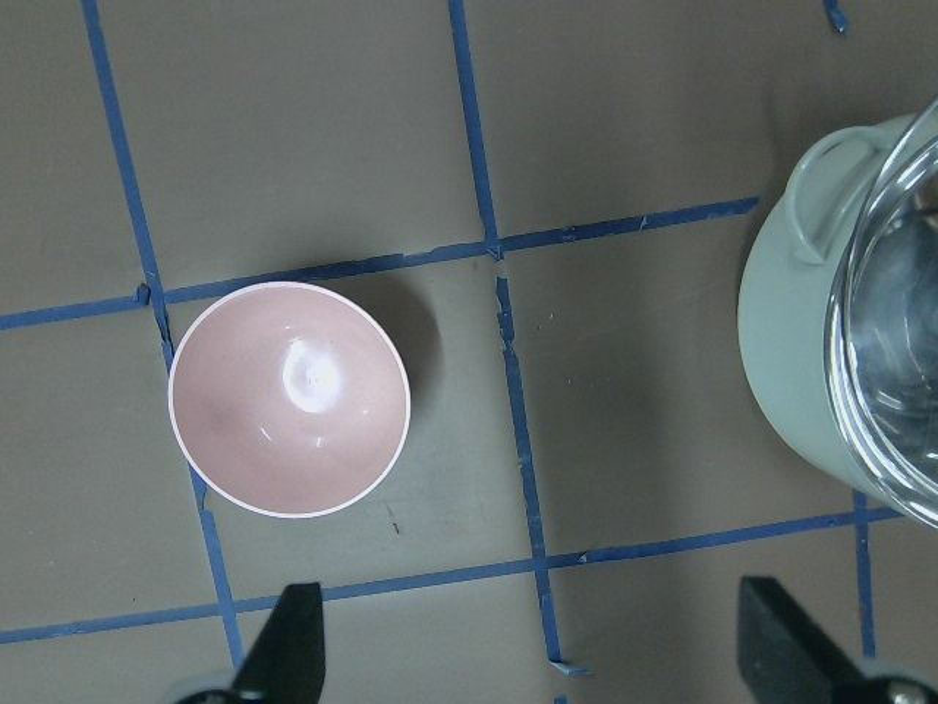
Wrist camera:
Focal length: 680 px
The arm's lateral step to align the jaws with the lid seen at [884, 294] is 0.249 m to the right.
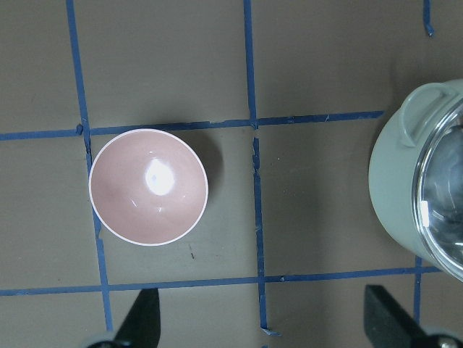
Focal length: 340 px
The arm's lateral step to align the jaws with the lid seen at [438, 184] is 0.258 m to the right.
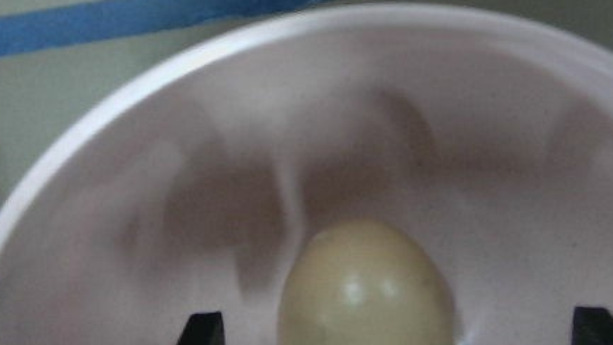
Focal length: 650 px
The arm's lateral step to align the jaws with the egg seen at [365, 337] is 0.007 m to the left.
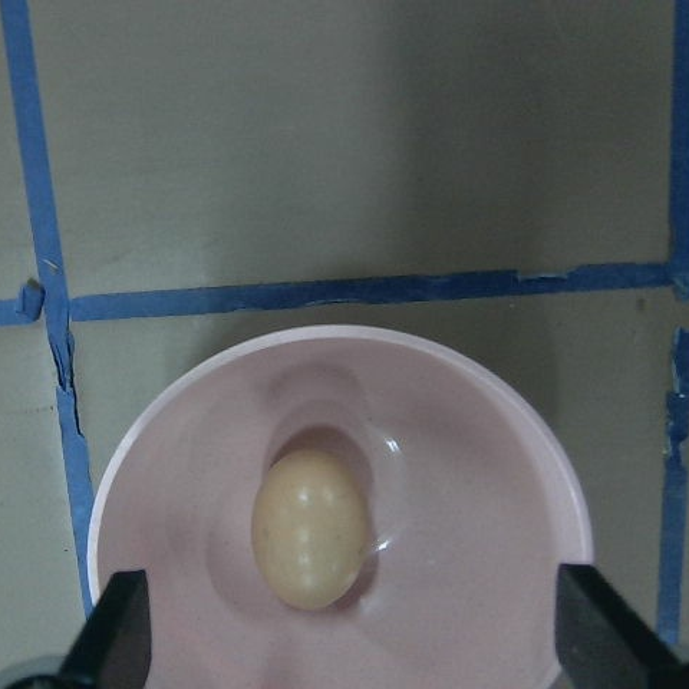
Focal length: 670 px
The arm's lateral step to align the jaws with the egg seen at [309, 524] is 0.008 m to the left.
